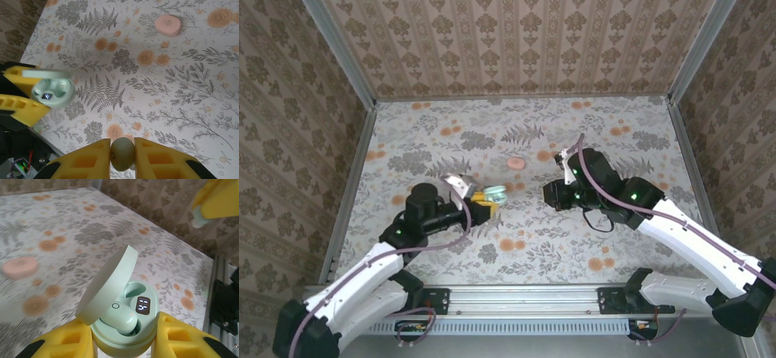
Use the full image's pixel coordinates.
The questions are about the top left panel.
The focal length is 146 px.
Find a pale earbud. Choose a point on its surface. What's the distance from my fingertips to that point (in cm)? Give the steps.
Where the fingertips would meet: at (122, 144), depth ~ 9.3 cm
Pale earbud: at (122, 152), depth ~ 8.3 cm
Forward = object depth - fingertip depth = 8.3 - 9.3 = -1.0 cm
Right of the fingertips ~ 0.0 cm
Down from the fingertips ~ 0.0 cm
Straight-line distance = sqrt(forward**2 + right**2 + down**2) = sqrt((-1.0)**2 + 0.0**2 + 0.0**2) = 1.0 cm
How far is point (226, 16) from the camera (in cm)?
30.0
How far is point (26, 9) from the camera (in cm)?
60.8
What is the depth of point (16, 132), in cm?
41.3
